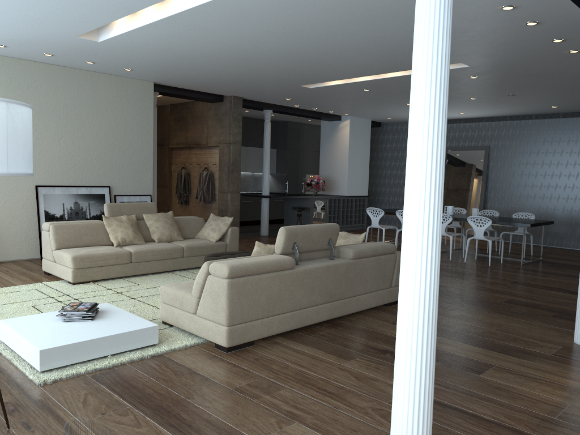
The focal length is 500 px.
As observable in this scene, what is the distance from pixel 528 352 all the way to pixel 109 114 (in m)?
7.15

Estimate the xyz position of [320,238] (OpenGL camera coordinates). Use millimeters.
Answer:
(294, -206, -4870)

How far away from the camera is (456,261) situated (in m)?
8.78

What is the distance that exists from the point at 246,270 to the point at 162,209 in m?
8.72

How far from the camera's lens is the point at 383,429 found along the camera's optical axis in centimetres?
282

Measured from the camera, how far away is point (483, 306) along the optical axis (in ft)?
18.7

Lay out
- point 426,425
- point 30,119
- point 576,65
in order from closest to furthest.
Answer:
point 426,425, point 30,119, point 576,65

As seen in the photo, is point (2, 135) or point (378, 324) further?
point (378, 324)

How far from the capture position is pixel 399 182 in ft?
46.2

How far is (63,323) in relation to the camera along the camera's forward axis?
397 cm

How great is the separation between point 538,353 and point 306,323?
6.44ft

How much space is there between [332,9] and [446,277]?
4.24 m

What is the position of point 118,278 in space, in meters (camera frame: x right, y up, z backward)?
(-2.20, -0.79, -6.44)

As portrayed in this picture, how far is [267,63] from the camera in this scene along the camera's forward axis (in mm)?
7163

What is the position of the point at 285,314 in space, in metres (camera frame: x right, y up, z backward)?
(-0.04, -0.84, -4.35)

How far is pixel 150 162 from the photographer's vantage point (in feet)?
29.6

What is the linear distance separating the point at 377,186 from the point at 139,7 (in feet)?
34.7

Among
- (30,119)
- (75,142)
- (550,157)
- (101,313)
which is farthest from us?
(550,157)

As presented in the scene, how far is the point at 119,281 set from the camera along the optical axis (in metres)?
6.31

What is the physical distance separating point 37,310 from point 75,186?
11.9ft

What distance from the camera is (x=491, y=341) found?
4456 millimetres

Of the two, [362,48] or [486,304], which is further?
[362,48]

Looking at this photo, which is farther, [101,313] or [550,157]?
[550,157]
